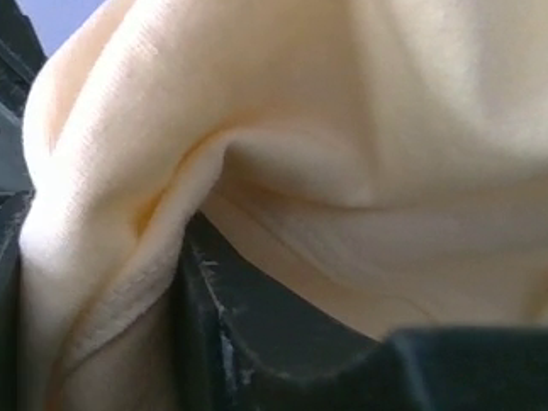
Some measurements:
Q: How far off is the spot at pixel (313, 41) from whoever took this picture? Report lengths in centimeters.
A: 13.5 cm
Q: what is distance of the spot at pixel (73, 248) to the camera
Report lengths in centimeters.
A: 10.7 cm
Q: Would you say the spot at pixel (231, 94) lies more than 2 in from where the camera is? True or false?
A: true
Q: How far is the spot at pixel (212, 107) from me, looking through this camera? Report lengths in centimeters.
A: 12.2 cm
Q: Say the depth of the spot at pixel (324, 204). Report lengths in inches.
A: 5.9 in
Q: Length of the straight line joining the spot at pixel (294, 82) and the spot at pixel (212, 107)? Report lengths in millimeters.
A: 20 mm
